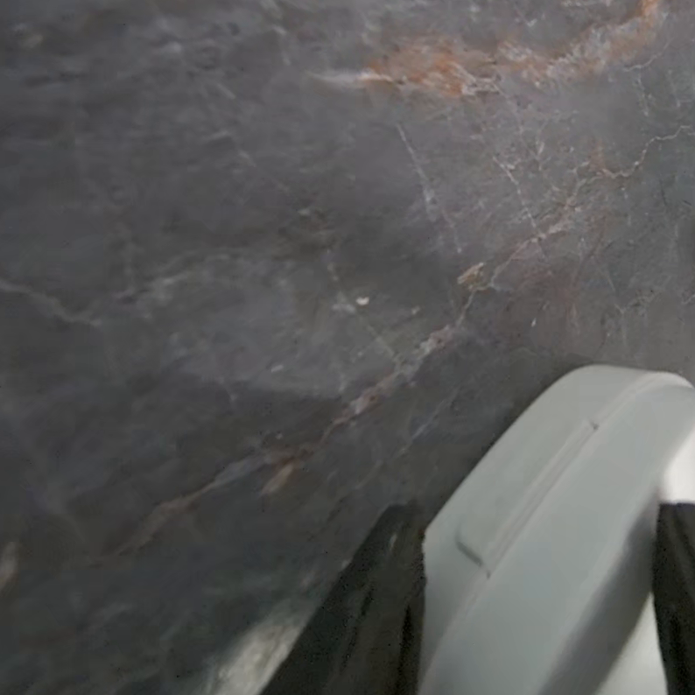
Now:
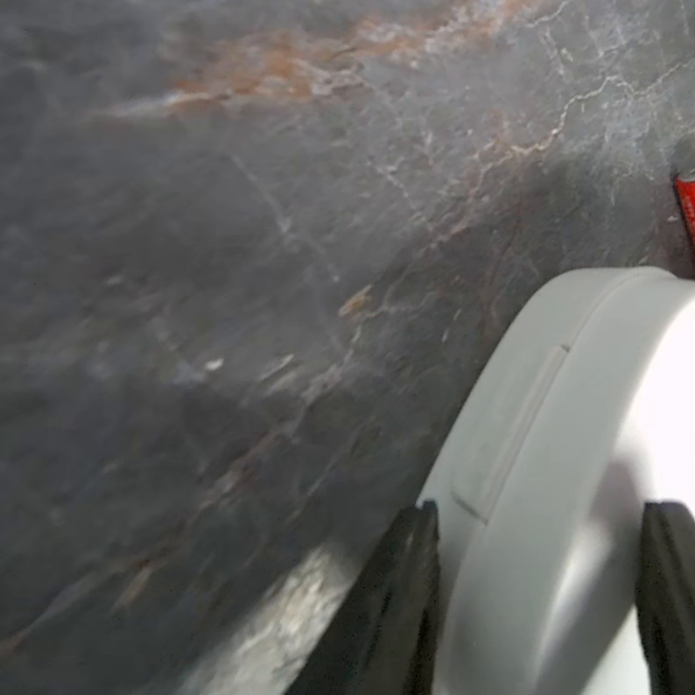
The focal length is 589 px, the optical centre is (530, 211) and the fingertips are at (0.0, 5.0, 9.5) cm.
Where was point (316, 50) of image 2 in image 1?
[469, 58]
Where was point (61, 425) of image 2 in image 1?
[250, 323]
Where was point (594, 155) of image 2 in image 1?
[666, 191]
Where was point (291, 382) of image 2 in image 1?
[416, 331]
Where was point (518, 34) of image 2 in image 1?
[616, 75]
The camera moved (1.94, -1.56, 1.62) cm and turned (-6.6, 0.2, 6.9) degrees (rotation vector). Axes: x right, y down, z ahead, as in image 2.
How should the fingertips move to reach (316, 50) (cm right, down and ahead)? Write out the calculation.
Match in image 1: (469, 58)
Lens distortion: small
Without the rotation = (469, 58) rotated by (6.6, -0.2, -6.9) degrees = (442, -8)
Shift in x = 442 − 316 = 126 px
Pixels from centre = 442 − 530 = -88 px
Depth = (focal length × move right − pixels from centre × move ahead) / shift = (589 × 1.94 − (-88) × 1.62) / 126 = (1142.66 − (-142.56)) / 126 = 1285.22 / 126 = 10.2 cm
Right of the camera ≈ -3.7 cm
Down from the camera ≈ -2.6 cm
From the fingertips = (right, down, depth) − fingertips = (-3.7, -2.6, 10.2) − (0.0, 5.0, 9.5) = (-3.7, -7.6, 0.7) cm
Between the fingers? no
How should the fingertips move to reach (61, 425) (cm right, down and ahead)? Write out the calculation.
Match in image 1: (250, 323)
Lens distortion: small
Without the rotation = (250, 323) rotated by (6.6, -0.2, -6.9) degrees = (264, 286)
Shift in x = 264 − 61 = 203 px
Pixels from centre = 264 − 530 = -266 px
Depth = (focal length × move right − pixels from centre × move ahead) / shift = (589 × 1.94 − (-266) × 1.62) / 203 = (1142.66 − (-430.92)) / 203 = 1573.58 / 203 = 7.8 cm
Right of the camera = (x − centre x) × depth / focal length = (61 − 530) × 7.8 / 589 = -6.2 cm
Down from the camera = (y − centre y) × depth / focal length = (425 − 211) × 7.8 / 589 = 2.8 cm
From the fingertips = (right, down, depth) − fingertips = (-6.2, 2.8, 7.8) − (0.0, 5.0, 9.5) = (-6.2, -2.2, -1.7) cm
Between the fingers? no
